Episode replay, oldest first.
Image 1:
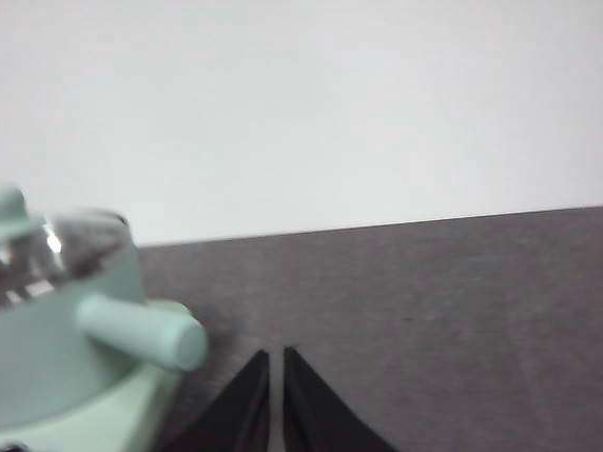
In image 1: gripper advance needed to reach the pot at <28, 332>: 5.6 inches
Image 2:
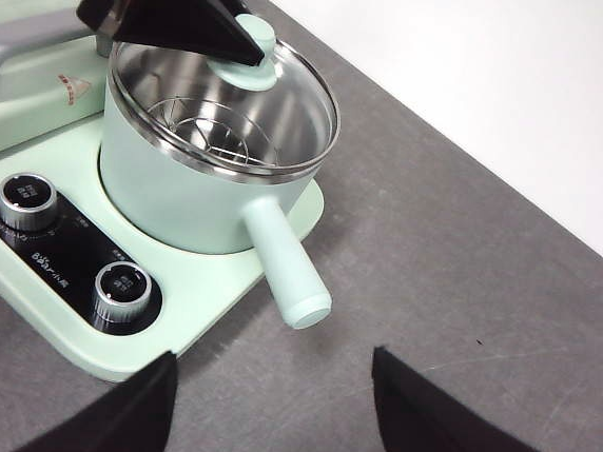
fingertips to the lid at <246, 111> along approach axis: 11.0 inches
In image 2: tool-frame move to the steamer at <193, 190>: left: 2.0 inches, up: 0.1 inches, forward: 7.2 inches
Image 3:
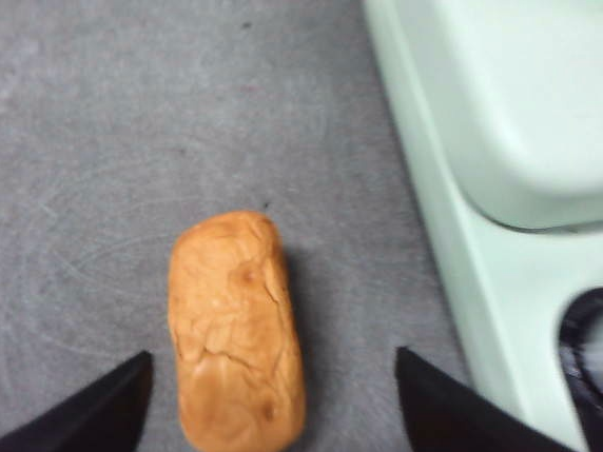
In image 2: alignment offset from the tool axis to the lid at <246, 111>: left: 0.9 inches, up: 1.6 inches
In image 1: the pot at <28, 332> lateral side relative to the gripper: left
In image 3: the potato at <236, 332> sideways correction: left: 0.5 inches
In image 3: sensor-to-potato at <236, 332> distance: 6.4 inches
